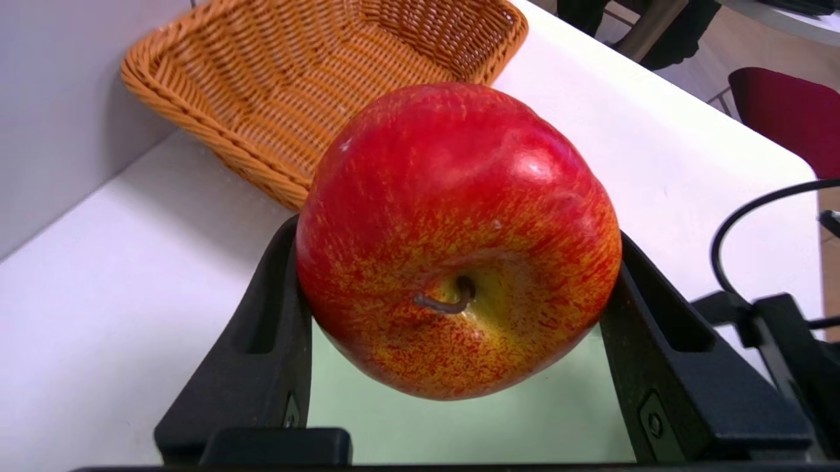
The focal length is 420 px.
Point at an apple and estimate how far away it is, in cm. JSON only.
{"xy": [459, 238], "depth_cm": 7.9}
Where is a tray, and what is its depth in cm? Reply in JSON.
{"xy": [260, 71], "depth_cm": 35.5}
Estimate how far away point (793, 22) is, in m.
0.703
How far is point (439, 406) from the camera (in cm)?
28.8
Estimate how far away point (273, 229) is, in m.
0.322
